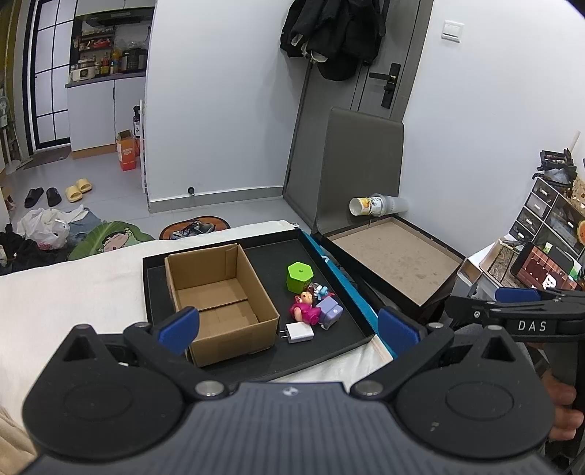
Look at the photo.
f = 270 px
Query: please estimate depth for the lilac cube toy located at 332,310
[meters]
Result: Approximately 0.529 meters
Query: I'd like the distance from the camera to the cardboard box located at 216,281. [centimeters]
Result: Approximately 57.5 centimeters
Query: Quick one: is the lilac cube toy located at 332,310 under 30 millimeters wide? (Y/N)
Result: N
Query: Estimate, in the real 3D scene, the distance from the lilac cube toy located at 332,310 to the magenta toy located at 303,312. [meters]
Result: Approximately 0.058 meters
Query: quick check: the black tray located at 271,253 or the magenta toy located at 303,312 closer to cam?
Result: The magenta toy
